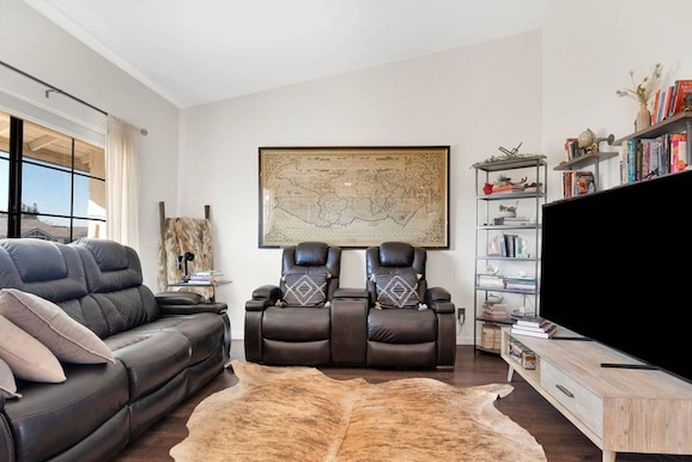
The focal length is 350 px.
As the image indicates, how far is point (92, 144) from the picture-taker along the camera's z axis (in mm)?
3103

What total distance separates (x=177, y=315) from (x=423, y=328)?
2.04m

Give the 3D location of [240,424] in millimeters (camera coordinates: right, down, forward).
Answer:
(-602, 1103, 1990)

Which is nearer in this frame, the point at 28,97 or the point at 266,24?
the point at 28,97

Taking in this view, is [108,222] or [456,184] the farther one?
[456,184]

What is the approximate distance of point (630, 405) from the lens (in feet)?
4.86

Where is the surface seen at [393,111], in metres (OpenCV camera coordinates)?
(0.54, -1.35, 3.97)

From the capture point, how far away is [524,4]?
3.22 m

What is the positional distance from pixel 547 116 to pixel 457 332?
250 cm

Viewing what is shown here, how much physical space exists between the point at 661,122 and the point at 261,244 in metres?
3.55

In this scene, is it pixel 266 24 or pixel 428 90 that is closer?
pixel 266 24

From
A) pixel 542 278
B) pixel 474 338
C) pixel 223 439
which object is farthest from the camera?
pixel 474 338

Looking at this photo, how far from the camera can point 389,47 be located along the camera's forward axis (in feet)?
11.9

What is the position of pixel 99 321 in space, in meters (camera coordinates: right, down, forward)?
(-1.59, 0.59, 2.28)

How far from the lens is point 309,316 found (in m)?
3.04

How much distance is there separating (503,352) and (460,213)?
1.61m

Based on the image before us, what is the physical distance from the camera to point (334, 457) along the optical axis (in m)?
1.68

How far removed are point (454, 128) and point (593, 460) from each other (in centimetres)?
317

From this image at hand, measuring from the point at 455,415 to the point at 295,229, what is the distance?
2.56 metres

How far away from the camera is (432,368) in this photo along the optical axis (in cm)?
298

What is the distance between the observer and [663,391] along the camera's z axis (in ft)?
4.98

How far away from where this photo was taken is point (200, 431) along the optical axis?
1.93 metres

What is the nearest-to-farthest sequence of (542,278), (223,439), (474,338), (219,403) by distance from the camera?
(223,439)
(219,403)
(542,278)
(474,338)
